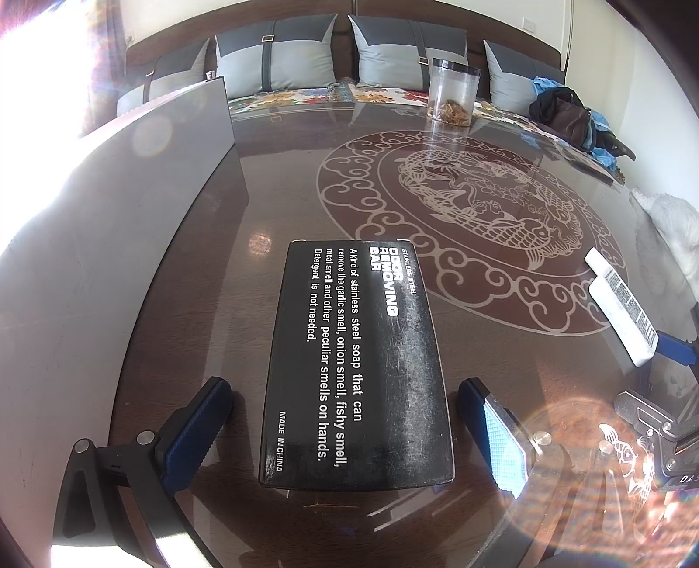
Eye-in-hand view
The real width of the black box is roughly 5.6 centimetres.
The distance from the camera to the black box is 7.5 centimetres.
